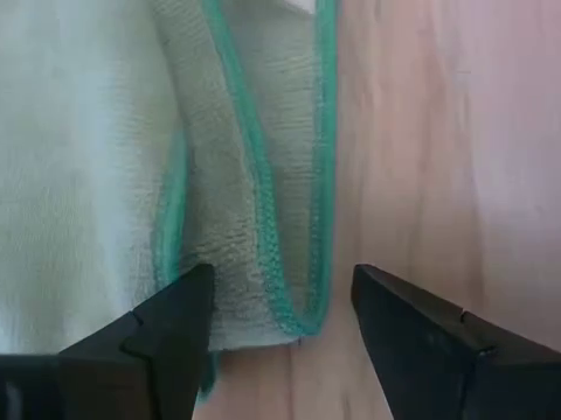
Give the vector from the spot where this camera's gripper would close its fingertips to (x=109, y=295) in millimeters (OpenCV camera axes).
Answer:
(-58, 9, 10)

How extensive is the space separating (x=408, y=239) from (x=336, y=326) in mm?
31

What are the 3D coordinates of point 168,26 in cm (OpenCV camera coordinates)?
(-3.7, -6.2, 12.3)

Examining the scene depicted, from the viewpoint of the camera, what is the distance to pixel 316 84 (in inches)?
4.46

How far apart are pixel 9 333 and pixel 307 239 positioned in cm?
10.9

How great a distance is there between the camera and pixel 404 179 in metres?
0.106

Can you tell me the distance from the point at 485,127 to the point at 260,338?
0.270 ft

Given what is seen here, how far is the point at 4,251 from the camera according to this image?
12.9 cm

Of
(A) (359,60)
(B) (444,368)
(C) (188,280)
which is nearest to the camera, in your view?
(B) (444,368)

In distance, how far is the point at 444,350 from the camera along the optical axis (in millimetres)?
67

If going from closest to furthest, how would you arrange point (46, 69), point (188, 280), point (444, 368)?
point (444, 368) < point (188, 280) < point (46, 69)

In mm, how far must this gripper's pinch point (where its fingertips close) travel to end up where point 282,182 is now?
28

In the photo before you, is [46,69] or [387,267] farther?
[46,69]

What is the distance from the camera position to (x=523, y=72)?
0.330 feet

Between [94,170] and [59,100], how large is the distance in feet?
0.114

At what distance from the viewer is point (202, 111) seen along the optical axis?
11.6 cm

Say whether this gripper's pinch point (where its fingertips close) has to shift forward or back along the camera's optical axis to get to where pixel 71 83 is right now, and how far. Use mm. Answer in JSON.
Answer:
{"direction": "forward", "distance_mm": 24}

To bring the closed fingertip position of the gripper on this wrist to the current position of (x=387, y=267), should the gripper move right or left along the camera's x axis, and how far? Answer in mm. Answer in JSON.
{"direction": "right", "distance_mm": 27}

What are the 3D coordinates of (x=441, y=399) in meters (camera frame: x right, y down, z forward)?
(0.028, 0.034, 0.068)

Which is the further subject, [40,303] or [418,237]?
[40,303]

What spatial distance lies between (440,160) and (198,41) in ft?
0.270

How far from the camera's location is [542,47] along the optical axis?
10.0cm

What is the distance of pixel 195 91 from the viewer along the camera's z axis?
0.386 feet

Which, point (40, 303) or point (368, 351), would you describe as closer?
point (368, 351)

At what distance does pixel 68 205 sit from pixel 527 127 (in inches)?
5.61

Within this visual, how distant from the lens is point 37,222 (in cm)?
13.0

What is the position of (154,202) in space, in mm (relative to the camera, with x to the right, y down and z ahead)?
(-38, -2, 110)
